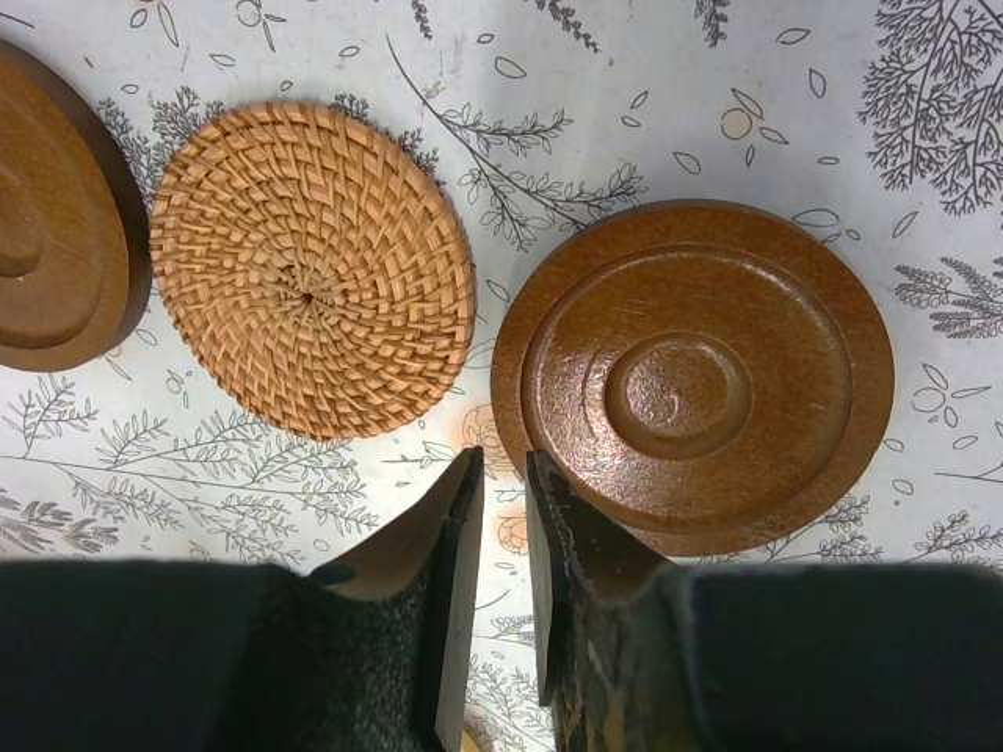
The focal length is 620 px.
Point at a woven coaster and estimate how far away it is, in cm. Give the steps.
Pixel: (311, 257)
Edge pixels: (197, 133), (432, 407)
Size in the image = √((432 - 197)² + (407 - 133)²) = 361 px
Physical size ≈ 10.5 cm
Distance from the camera = focal length × physical size / size in the image = 620 × 10.5 / 361 = 18.0 cm
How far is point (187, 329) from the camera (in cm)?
20.3
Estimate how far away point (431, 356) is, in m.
0.191
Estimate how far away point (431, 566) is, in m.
0.077
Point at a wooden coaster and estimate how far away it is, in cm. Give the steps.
Pixel: (691, 356)
Edge pixels: (534, 273), (862, 470)
Size in the image = √((862 - 534)² + (470 - 273)²) = 383 px
Physical size ≈ 10.6 cm
Distance from the camera = focal length × physical size / size in the image = 620 × 10.6 / 383 = 17.2 cm
